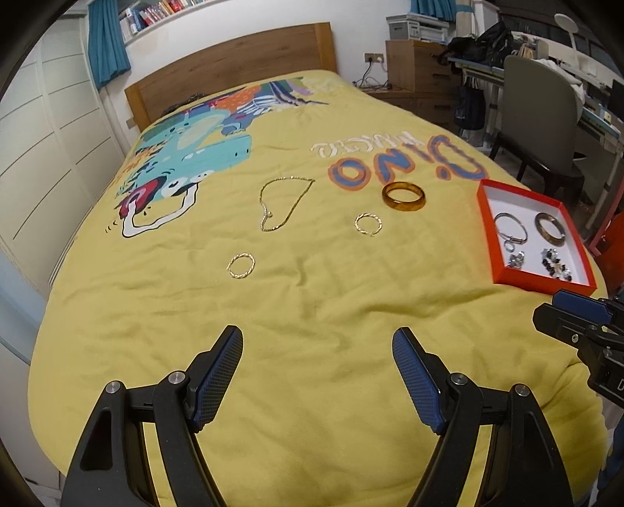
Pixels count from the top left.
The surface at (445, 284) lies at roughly 26 cm from the camera.
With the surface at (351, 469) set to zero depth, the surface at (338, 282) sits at 13 cm.
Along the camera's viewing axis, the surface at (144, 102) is 111 cm out.
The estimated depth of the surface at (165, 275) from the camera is 33 cm.
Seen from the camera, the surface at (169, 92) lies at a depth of 114 cm.
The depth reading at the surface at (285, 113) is 81 cm.
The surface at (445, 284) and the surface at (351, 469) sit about 23 cm from each other.
